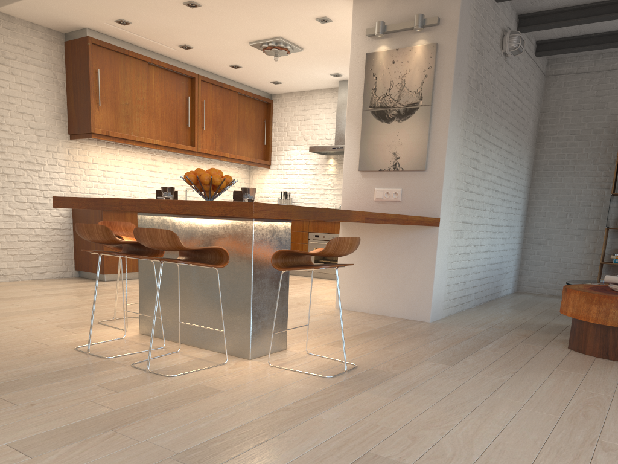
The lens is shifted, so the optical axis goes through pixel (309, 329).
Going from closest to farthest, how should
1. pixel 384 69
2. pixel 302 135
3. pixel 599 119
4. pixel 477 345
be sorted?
pixel 477 345 < pixel 384 69 < pixel 599 119 < pixel 302 135

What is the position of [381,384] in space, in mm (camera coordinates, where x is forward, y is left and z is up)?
(2833, -392, -292)

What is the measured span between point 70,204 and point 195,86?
15.2ft

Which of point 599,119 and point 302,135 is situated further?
point 302,135

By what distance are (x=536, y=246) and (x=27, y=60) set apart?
6.63 metres

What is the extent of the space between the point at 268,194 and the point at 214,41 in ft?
9.91

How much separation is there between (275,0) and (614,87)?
437cm

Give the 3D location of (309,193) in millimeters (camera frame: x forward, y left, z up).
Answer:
(8422, -14, 2193)

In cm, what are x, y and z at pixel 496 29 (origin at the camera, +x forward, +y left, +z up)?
(500, -179, 286)

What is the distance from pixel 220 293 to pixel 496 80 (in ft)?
13.0

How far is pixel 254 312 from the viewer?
10.3 ft

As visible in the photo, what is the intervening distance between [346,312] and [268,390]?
99.5 inches

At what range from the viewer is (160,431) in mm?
2084

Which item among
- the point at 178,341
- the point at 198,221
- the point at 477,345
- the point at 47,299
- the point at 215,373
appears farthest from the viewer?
the point at 47,299

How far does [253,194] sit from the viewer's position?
309 cm

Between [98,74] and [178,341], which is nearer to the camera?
[178,341]

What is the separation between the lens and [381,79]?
4.62 metres

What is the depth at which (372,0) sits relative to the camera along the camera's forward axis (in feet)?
15.1

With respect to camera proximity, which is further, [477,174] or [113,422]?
[477,174]

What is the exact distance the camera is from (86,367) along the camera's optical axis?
2.89m

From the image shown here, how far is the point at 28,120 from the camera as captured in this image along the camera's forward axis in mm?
5880

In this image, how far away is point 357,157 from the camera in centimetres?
488

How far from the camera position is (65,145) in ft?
20.6
